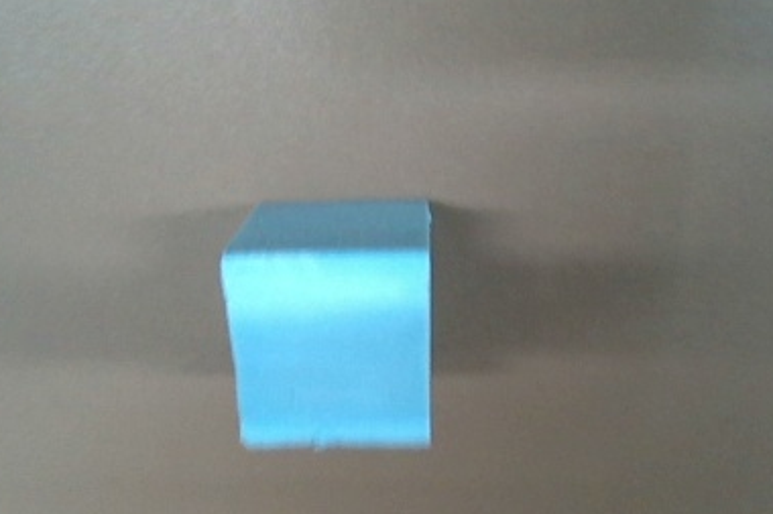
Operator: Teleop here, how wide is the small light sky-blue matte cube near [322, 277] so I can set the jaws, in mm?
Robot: 57
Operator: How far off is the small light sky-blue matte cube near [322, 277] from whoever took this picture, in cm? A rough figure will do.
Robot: 22
